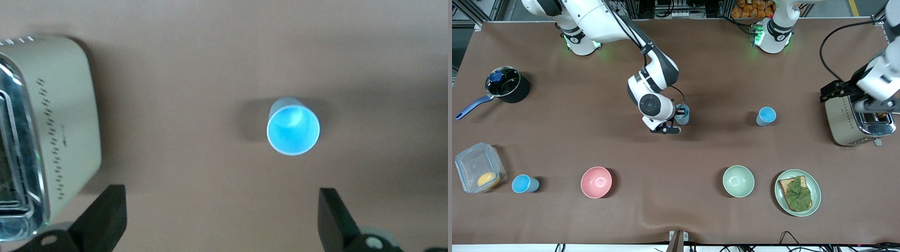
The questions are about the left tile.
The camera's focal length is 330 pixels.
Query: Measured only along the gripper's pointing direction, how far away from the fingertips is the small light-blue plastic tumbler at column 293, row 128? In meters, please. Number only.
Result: 0.386
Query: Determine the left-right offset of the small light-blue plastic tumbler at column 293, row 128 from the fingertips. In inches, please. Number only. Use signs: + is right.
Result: 3.7
